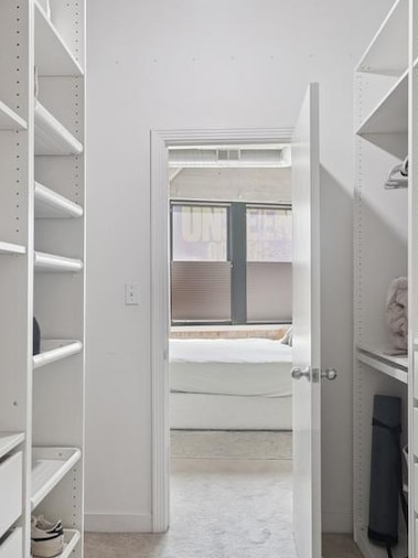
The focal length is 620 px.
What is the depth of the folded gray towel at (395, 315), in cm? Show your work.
Opposite edges: (398, 277), (397, 352)
Physical size ~ 31.8 cm
Size in the image = sqrt((398 - 397)**2 + (352 - 277)**2) = 75 px
Distance from the camera = focal length * physical size / size in the image = 620 * 31.8 / 75 = 262.9 cm
